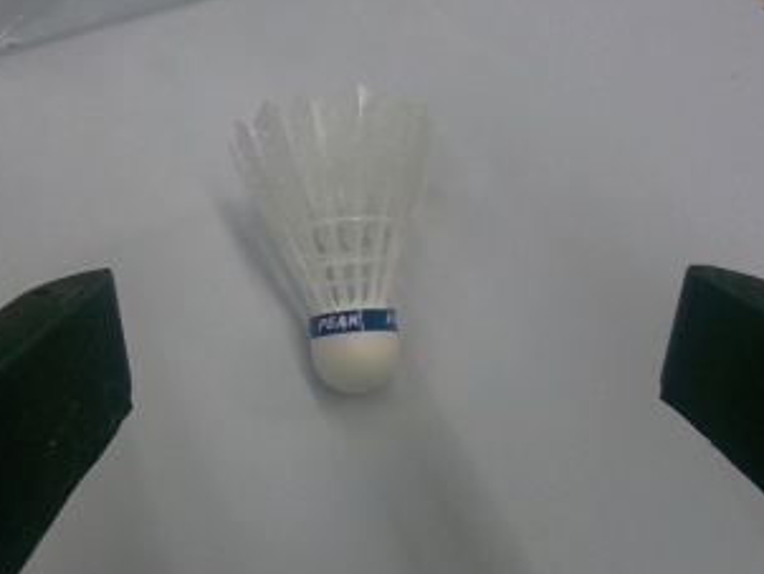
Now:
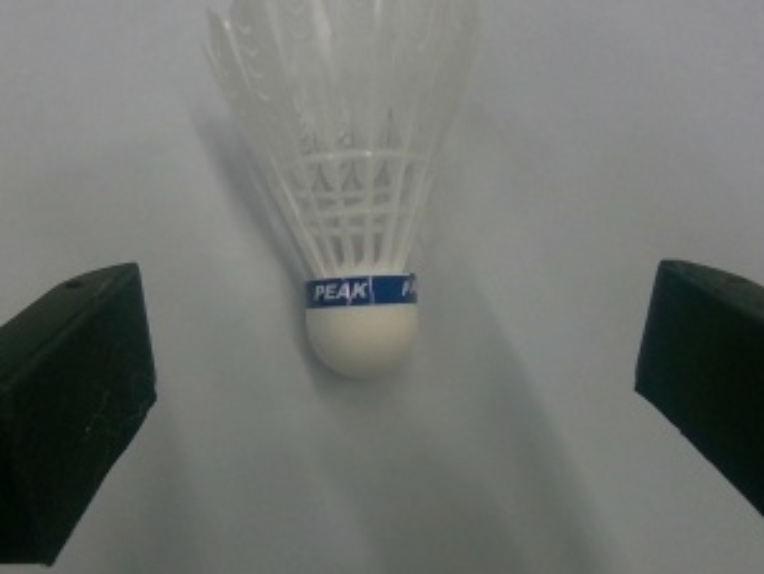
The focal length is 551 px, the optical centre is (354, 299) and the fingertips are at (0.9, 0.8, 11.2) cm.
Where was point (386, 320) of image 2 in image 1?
[374, 343]
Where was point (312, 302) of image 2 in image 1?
[316, 332]
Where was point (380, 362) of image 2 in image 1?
[372, 378]
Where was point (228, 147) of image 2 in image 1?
[243, 222]
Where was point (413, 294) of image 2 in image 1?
[394, 324]
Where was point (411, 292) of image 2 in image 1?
[392, 322]
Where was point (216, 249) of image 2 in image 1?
[233, 300]
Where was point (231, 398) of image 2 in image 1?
[249, 417]
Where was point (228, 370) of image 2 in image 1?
[246, 395]
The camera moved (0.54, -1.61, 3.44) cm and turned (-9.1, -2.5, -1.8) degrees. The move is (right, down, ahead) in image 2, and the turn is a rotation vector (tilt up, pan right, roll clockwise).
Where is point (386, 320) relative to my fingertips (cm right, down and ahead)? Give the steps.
Same point in image 1: (374, 343)
Lens distortion: small
Corrected for the turn = (374, 343) rotated by (9.1, 2.5, 1.8) degrees = (398, 256)
Parallax in y = 256 - 320 = -64 px
Pixels from centre = 256 - 299 = -43 px
Depth = (focal length * move down - pixels from centre * move ahead) / parallax = (551 * (-1.61) - (-43) * 3.44) / (-64) = (-887.11 - (-147.92)) / (-64) = -739.19 / (-64) = 11.5 cm
Right of the camera = (x - centre x) * depth / focal length = (386 - 354) * 11.5 / 551 = 0.7 cm
Down from the camera = (y - centre y) * depth / focal length = (320 - 299) * 11.5 / 551 = 0.4 cm
From the fingertips = (right, down, depth) - fingertips = (0.7, 0.4, 11.5) - (0.9, 0.8, 11.2) = (-0.2, -0.4, 0.3) cm
Would closing now pinch that exact spot? yes
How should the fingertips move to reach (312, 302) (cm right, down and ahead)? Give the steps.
Same point in image 1: (316, 332)
Lens distortion: small
Corrected for the turn = (316, 332) rotated by (9.1, 2.5, 1.8) degrees = (340, 243)
Parallax in y = 243 - 302 = -59 px
Pixels from centre = 243 - 299 = -56 px
Depth = (focal length * move down - pixels from centre * move ahead) / parallax = (551 * (-1.61) - (-56) * 3.44) / (-59) = (-887.11 - (-192.64)) / (-59) = -694.47 / (-59) = 11.8 cm
Right of the camera = (x - centre x) * depth / focal length = (312 - 354) * 11.8 / 551 = -0.9 cm
Down from the camera = (y - centre y) * depth / focal length = (302 - 299) * 11.8 / 551 = 0.1 cm
From the fingertips = (right, down, depth) - fingertips = (-0.9, 0.1, 11.8) - (0.9, 0.8, 11.2) = (-1.8, -0.7, 0.6) cm
Would closing now pinch that exact spot? maybe
